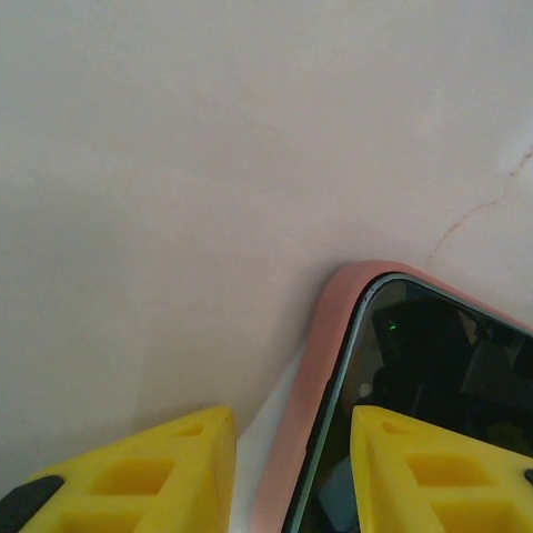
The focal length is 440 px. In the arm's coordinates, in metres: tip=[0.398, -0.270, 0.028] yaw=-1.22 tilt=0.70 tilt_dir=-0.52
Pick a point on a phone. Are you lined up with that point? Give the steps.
Phone: at (400, 343)
Spot straight below the gripper: (293, 428)
Error right in the image ≈ 0.027 m
Error up in the image ≈ 0.017 m
Image right, in the arm's axes = (cos(yaw), sin(yaw)) = (cos(-1.22), sin(-1.22)) = (0.344, -0.939)
Image up, in the arm's axes = (-sin(yaw), cos(yaw)) = (0.939, 0.344)
Move = error right × image right + error up × image up = 0.027 × (0.344, -0.939) + 0.017 × (0.939, 0.344) = (0.025, -0.020) m
Target = tip + move = (0.398, -0.270) + (0.025, -0.020) = (0.423, -0.290) m
Length of the move = √(0.025² + (-0.020)²) = 0.032 m
Lined up (within 0.02 m)? 0.032 ≥ 0.02, so no
